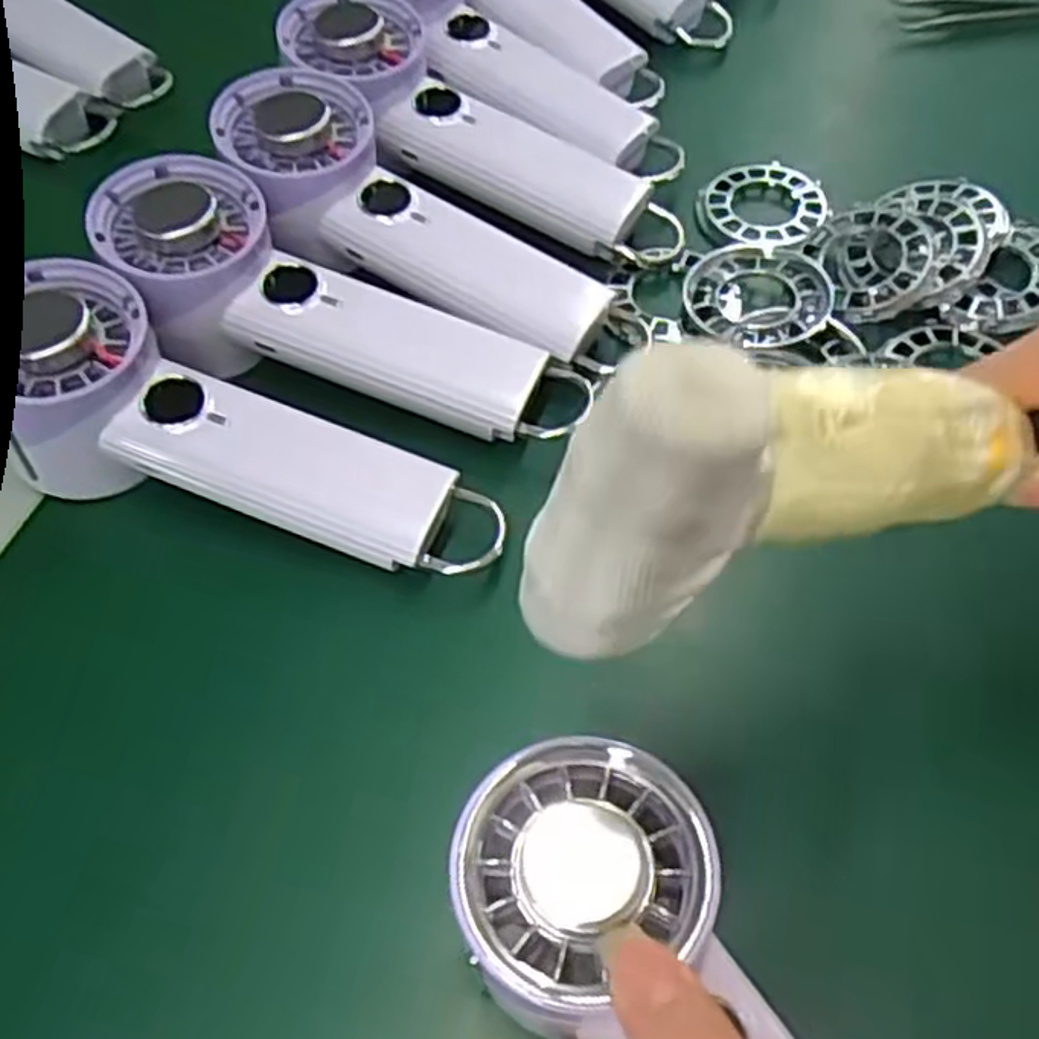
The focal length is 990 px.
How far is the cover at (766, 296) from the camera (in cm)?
40.3
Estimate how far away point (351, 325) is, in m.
0.352
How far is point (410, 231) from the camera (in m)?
0.377
